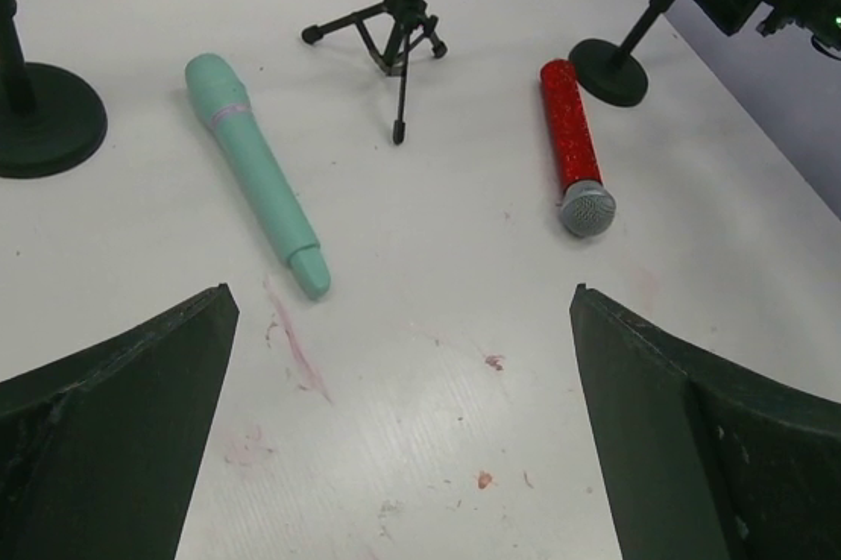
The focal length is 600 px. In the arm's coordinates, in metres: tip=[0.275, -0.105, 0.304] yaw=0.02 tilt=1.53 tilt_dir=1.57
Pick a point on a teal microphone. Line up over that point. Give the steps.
Teal microphone: pixel (219, 96)
Going straight down, the gripper lands at: (276, 525)
Error right in the picture ≈ -0.098 m
Error up in the picture ≈ 0.308 m
Picture right, in the arm's axes = (cos(yaw), sin(yaw)) = (cos(0.02), sin(0.02)) = (1.000, 0.020)
Picture up, in the arm's axes = (-sin(yaw), cos(yaw)) = (-0.020, 1.000)
Move = error right · picture right + error up · picture up = -0.098 · (1.000, 0.020) + 0.308 · (-0.020, 1.000) = (-0.104, 0.306) m
New position = tip + move = (0.275, -0.105) + (-0.104, 0.306) = (0.171, 0.201) m
Distance to move = √((-0.104)² + 0.306²) = 0.323 m
Lined up before moving (within 0.02 m)? 0.323 ≥ 0.02, so no
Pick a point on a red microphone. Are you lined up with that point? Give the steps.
Red microphone: pixel (586, 213)
Going straight down, the gripper lands at: (276, 525)
Error right in the picture ≈ 0.243 m
Error up in the picture ≈ 0.273 m
Picture right, in the arm's axes = (cos(yaw), sin(yaw)) = (cos(0.02), sin(0.02)) = (1.000, 0.020)
Picture up, in the arm's axes = (-sin(yaw), cos(yaw)) = (-0.020, 1.000)
Move = error right · picture right + error up · picture up = 0.243 · (1.000, 0.020) + 0.273 · (-0.020, 1.000) = (0.238, 0.278) m
New position = tip + move = (0.275, -0.105) + (0.238, 0.278) = (0.513, 0.173) m
Distance to move = √(0.238² + 0.278²) = 0.366 m
Lined up (within 0.02 m)? 0.366 ≥ 0.02, so no
